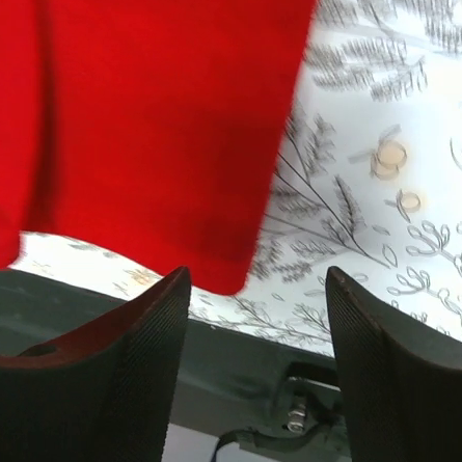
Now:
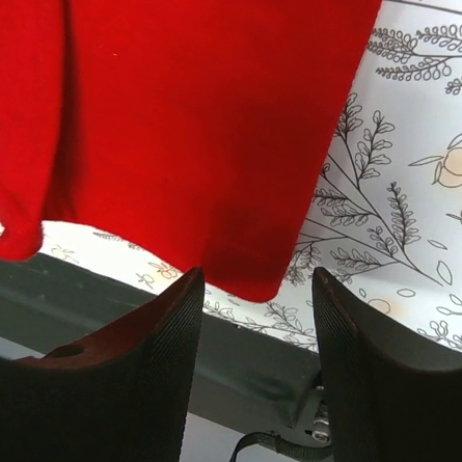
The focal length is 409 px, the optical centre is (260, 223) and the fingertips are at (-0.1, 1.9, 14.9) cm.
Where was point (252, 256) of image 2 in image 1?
[222, 252]
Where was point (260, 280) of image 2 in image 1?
[229, 275]
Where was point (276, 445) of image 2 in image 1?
[255, 441]
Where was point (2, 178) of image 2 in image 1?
out of view
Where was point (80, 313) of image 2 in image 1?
[55, 328]
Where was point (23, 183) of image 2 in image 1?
[3, 193]
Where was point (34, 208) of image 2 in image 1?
[15, 216]
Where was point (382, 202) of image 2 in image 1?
[330, 195]
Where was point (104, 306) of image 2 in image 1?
[79, 319]
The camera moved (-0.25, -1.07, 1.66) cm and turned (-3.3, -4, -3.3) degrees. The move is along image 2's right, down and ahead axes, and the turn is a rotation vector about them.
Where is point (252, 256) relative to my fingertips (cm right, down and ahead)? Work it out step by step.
Match in image 1: (222, 252)
Lens distortion: small
Without the rotation = (222, 252) rotated by (3.3, 4, 3.3) degrees = (250, 227)
Parallax in y = 227 - 256 = -29 px
Pixels from centre = 227 - 223 = 4 px
Depth = (focal length * move down - pixels from centre * move ahead) / parallax = (409 * (-1.07) - 4 * 1.66) / (-29) = (-437.63 - 6.64) / (-29) = -444.27 / (-29) = 15.3 cm
Right of the camera = (x - centre x) * depth / focal length = (252 - 260) * 15.3 / 409 = -0.3 cm
Down from the camera = (y - centre y) * depth / focal length = (256 - 223) * 15.3 / 409 = 1.2 cm
Offset = (right, down, depth) - fingertips = (-0.3, 1.2, 15.3) - (-0.1, 1.9, 14.9) = (-0.2, -0.7, 0.4) cm
Is that point where the fingertips would close? maybe
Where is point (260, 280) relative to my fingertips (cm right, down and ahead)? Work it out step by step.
Match in image 1: (229, 275)
Lens distortion: small
Without the rotation = (229, 275) rotated by (3.3, 4, 3.3) degrees = (255, 250)
Parallax in y = 250 - 280 = -30 px
Pixels from centre = 250 - 223 = 27 px
Depth = (focal length * move down - pixels from centre * move ahead) / parallax = (409 * (-1.07) - 27 * 1.66) / (-30) = (-437.63 - 44.82) / (-30) = -482.45 / (-30) = 16.1 cm
Right of the camera = (x - centre x) * depth / focal length = (260 - 260) * 16.1 / 409 = 0.0 cm
Down from the camera = (y - centre y) * depth / focal length = (280 - 223) * 16.1 / 409 = 2.2 cm
Offset = (right, down, depth) - fingertips = (0.0, 2.2, 16.1) - (-0.1, 1.9, 14.9) = (0.1, 0.3, 1.2) cm
Is that point where the fingertips would close? maybe
